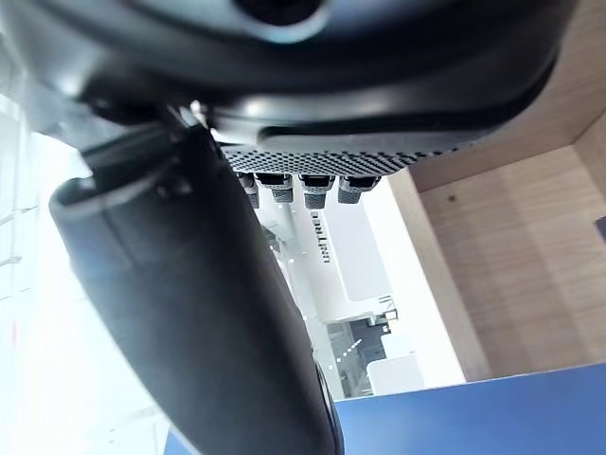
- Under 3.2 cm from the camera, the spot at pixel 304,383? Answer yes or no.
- No
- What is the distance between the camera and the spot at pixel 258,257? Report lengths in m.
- 0.064 m
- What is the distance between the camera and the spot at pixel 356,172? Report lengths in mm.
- 93 mm
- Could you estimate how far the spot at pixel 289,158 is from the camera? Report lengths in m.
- 0.075 m
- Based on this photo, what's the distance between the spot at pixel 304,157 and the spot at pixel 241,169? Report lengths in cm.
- 2.2 cm
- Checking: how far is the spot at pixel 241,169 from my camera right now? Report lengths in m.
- 0.088 m
